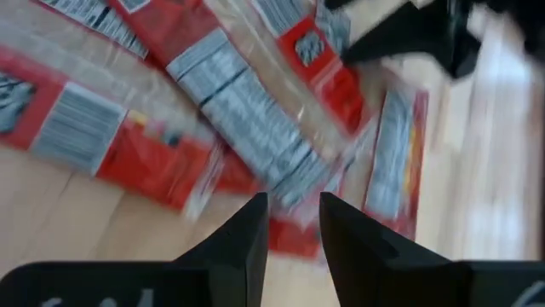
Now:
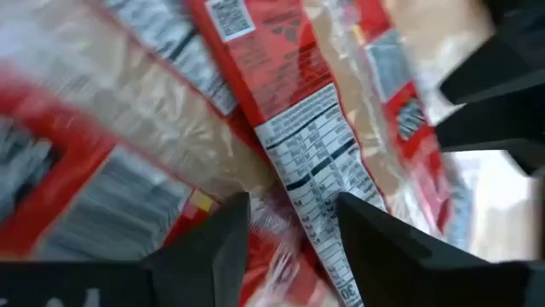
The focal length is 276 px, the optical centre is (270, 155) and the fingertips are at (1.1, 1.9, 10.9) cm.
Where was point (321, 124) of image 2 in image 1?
[217, 58]
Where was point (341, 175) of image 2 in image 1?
[242, 93]
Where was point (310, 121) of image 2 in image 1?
[206, 57]
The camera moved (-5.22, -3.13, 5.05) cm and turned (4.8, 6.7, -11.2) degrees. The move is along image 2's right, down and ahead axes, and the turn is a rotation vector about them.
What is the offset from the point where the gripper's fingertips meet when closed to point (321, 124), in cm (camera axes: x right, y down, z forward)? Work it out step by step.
Match in image 1: (217, 58)
Lens distortion: small
Without the rotation = (217, 58) rotated by (-4.8, -6.7, 11.2) degrees = (203, 70)
Disparity in x = 203 - 321 = -118 px
Pixels from centre = 203 - 270 = -67 px
Depth = (focal length × move right - pixels from centre × move ahead) / disparity = (276 × (-5.22) - (-67) × 5.05) / (-118) = (-1440.72 - (-338.35)) / (-118) = -1102.37 / (-118) = 9.3 cm
Right of the camera = (x - centre x) × depth / focal length = (321 - 270) × 9.3 / 276 = 1.7 cm
Down from the camera = (y - centre y) × depth / focal length = (124 - 155) × 9.3 / 276 = -1.0 cm
Offset = (right, down, depth) - fingertips = (1.7, -1.0, 9.3) - (1.1, 1.9, 10.9) = (0.6, -2.9, -1.6) cm
If I closed now, would that point be between the fingertips? no
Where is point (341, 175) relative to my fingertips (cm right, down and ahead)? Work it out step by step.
Match in image 1: (242, 93)
Lens distortion: small
Without the rotation = (242, 93) rotated by (-4.8, -6.7, 11.2) degrees = (220, 109)
Disparity in x = 220 - 341 = -121 px
Pixels from centre = 220 - 270 = -50 px
Depth = (focal length × move right - pixels from centre × move ahead) / disparity = (276 × (-5.22) - (-50) × 5.05) / (-121) = (-1440.72 - (-252.5)) / (-121) = -1188.22 / (-121) = 9.8 cm
Right of the camera = (x - centre x) × depth / focal length = (341 - 270) × 9.8 / 276 = 2.5 cm
Down from the camera = (y - centre y) × depth / focal length = (175 - 155) × 9.8 / 276 = 0.7 cm
Offset = (right, down, depth) - fingertips = (2.5, 0.7, 9.8) - (1.1, 1.9, 10.9) = (1.4, -1.2, -1.1) cm
If I closed now, would that point be between the fingertips? maybe
